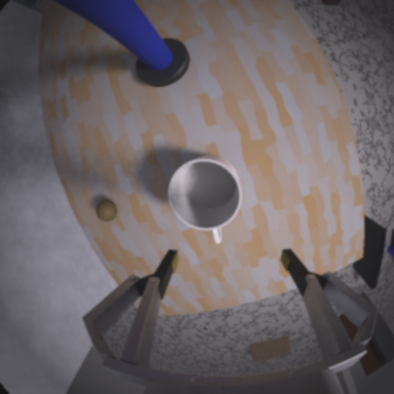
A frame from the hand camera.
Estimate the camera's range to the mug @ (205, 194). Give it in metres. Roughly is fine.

~0.28 metres

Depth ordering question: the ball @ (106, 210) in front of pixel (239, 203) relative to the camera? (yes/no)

no

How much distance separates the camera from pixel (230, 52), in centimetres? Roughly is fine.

~21 centimetres

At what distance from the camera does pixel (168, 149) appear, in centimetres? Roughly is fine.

~28 centimetres

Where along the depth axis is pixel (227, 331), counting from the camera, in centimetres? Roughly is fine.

~171 centimetres

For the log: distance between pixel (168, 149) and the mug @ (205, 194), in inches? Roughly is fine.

~4 inches

